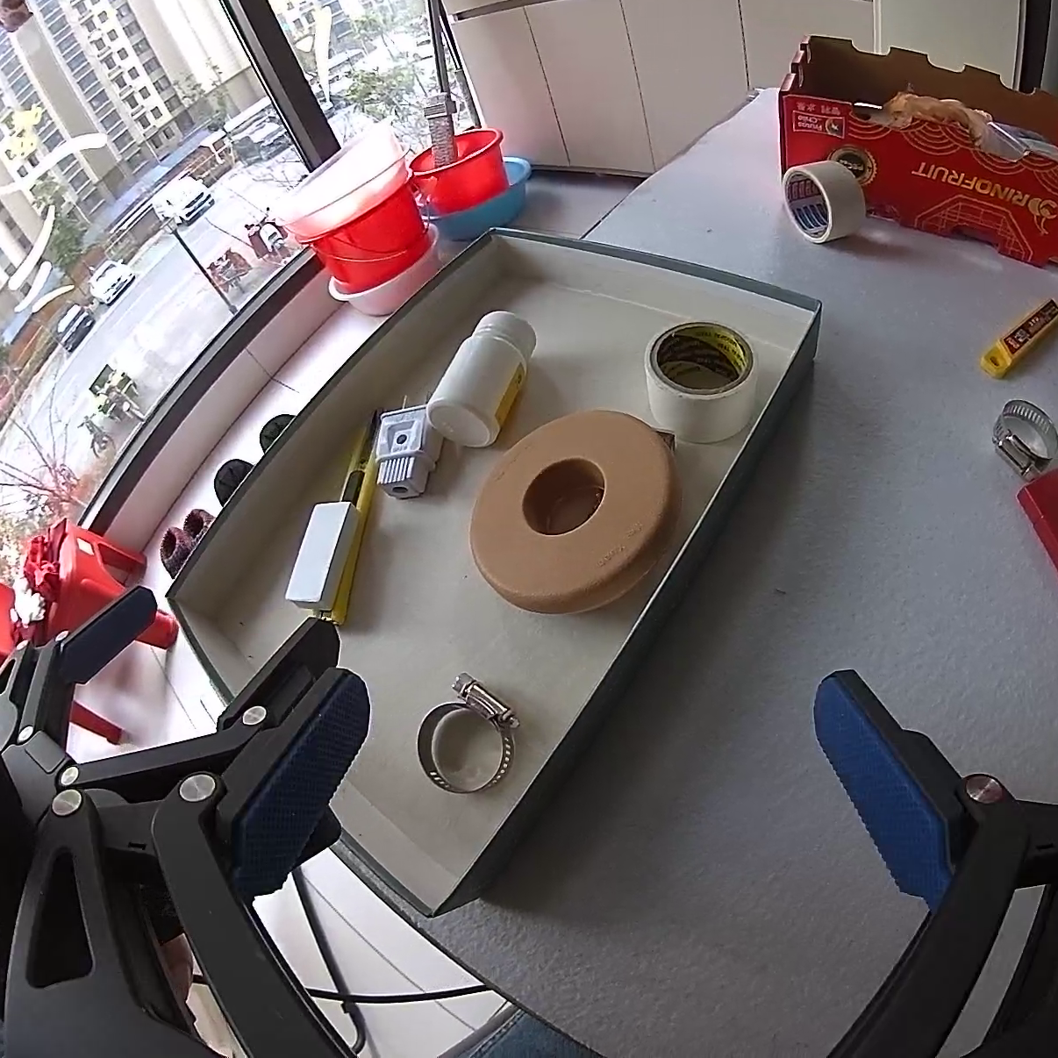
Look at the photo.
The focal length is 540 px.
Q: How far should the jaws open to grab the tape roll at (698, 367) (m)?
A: 0.043 m.
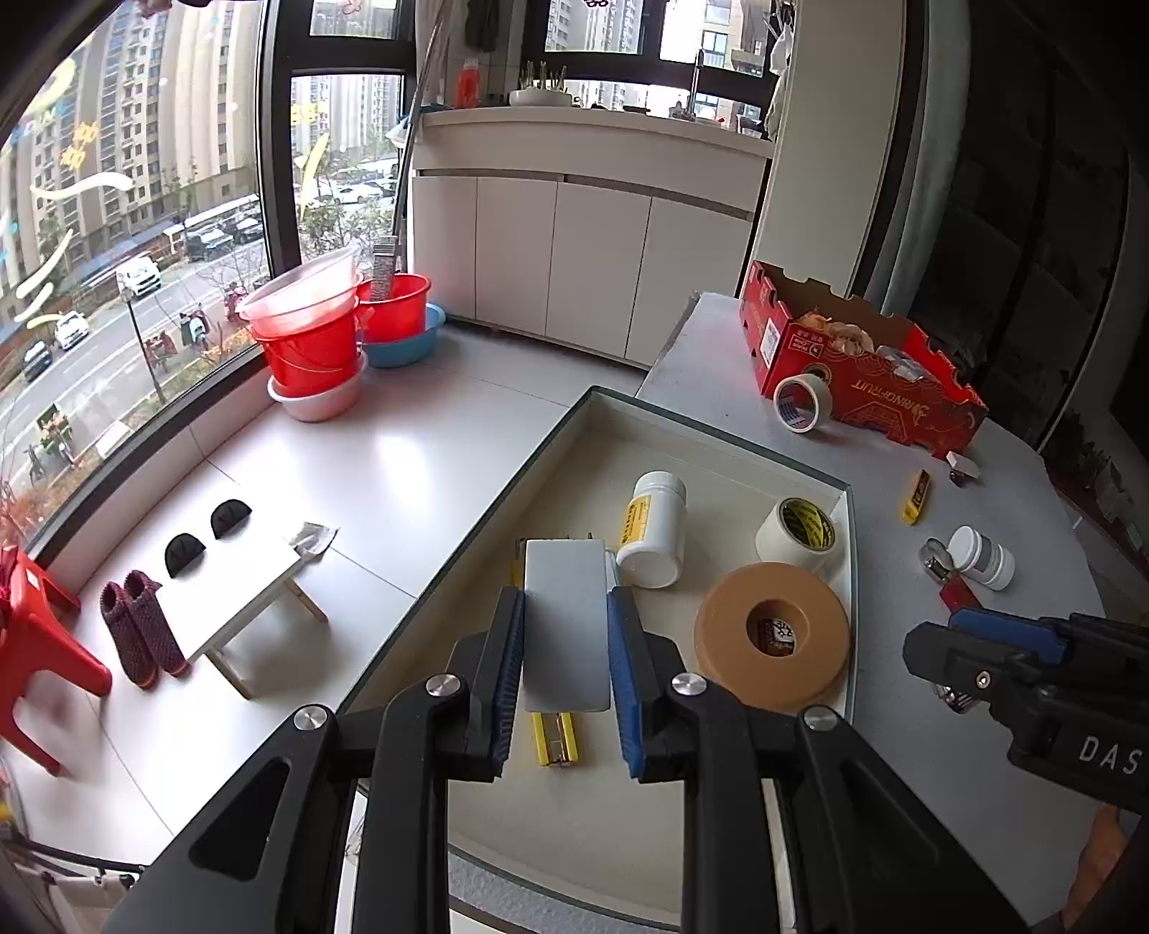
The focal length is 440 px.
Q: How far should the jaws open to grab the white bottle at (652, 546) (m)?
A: 0.033 m.
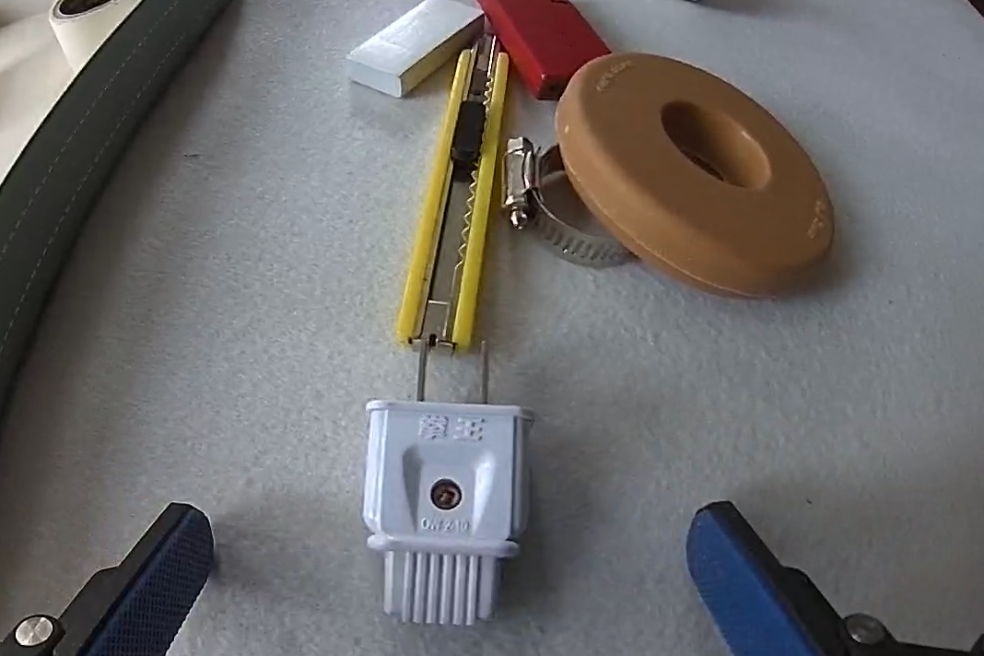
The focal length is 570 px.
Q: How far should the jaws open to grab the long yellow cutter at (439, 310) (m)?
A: 0.017 m.
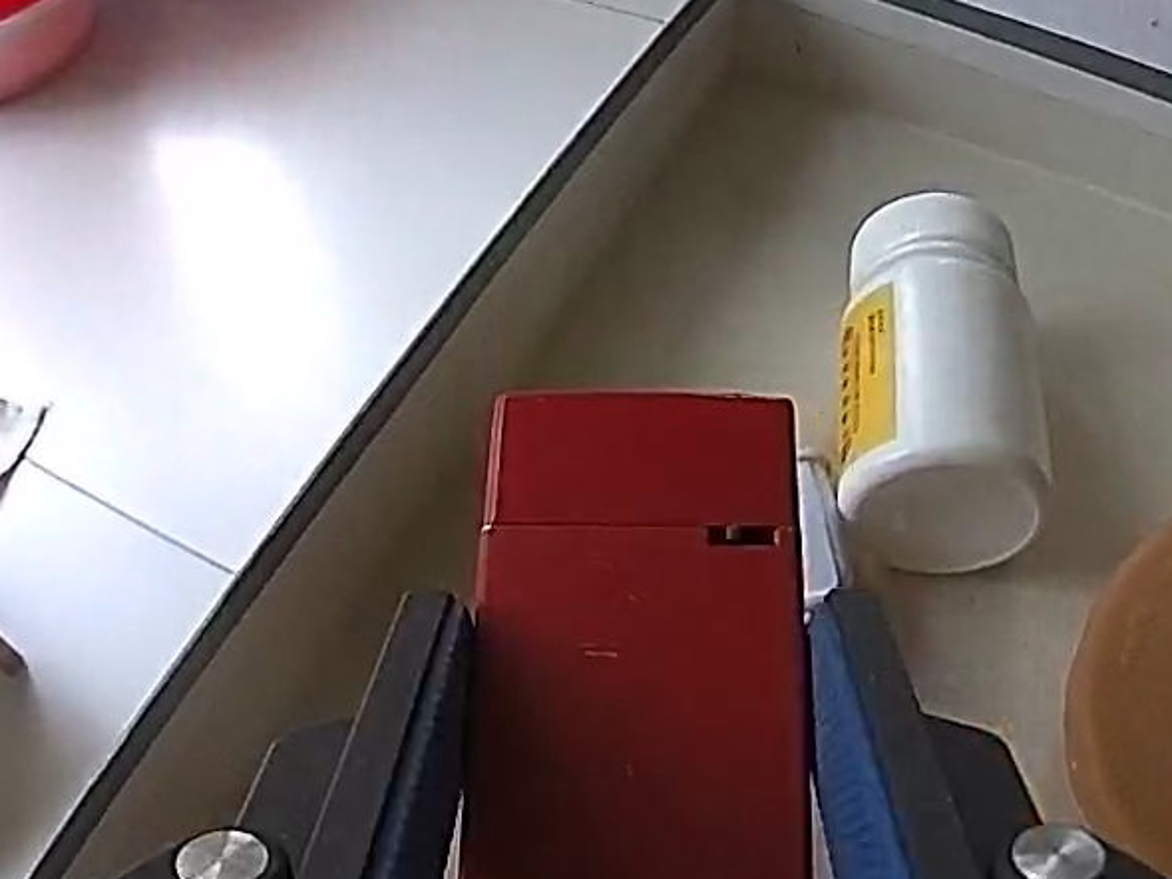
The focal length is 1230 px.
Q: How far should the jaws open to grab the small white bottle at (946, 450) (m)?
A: 0.032 m.
